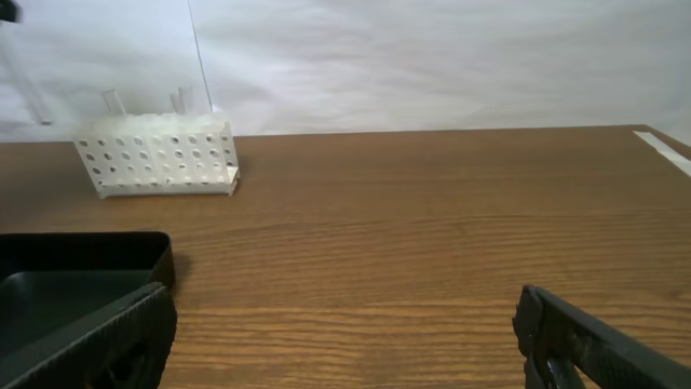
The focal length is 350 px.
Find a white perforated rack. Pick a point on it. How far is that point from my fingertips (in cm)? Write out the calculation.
Where the fingertips would meet: pixel (347, 302), depth: about 9.8 cm
White perforated rack: pixel (152, 155), depth: about 43.6 cm
Forward = object depth - fingertip depth = 43.6 - 9.8 = 33.8 cm
Right of the fingertips: about -24.0 cm
Down from the fingertips: about -8.3 cm
Total distance = sqrt(forward^2 + right^2 + down^2) = sqrt(33.8^2 + (-24.0)^2 + (-8.3)^2) = 42.3 cm
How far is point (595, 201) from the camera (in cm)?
43.1
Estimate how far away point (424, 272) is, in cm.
33.6
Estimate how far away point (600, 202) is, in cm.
42.8
